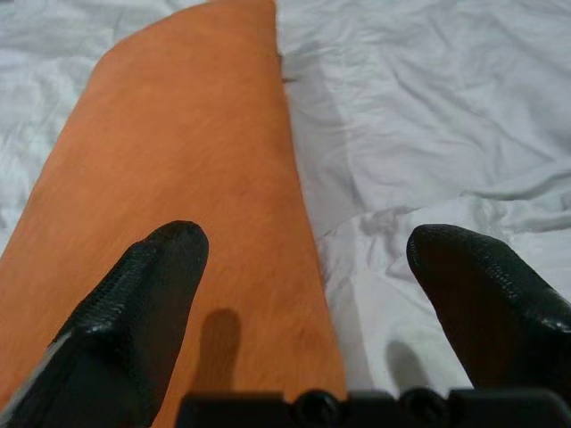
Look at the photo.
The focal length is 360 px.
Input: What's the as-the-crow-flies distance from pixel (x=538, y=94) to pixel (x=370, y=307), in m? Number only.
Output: 0.225
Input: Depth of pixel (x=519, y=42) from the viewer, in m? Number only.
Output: 0.315
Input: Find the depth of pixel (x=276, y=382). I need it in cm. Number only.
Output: 13.2
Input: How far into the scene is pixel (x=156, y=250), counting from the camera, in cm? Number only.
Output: 7.8
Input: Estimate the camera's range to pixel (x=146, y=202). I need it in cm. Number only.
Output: 18.2
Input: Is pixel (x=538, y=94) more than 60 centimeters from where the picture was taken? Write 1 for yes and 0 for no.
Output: 0
